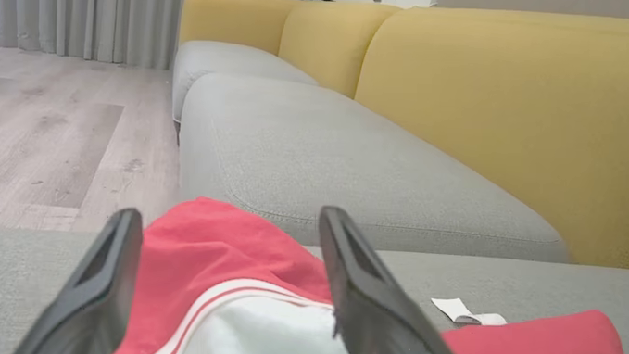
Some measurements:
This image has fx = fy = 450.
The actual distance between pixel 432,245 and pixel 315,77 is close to one hundred forty-seven centimetres.
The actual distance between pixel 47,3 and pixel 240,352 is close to three hundred fifty-nine centimetres.
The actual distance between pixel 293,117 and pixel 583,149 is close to fifty-one centimetres.
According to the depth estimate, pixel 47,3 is two hundred ninety-six centimetres from the camera.
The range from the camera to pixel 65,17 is three hundred two centimetres.
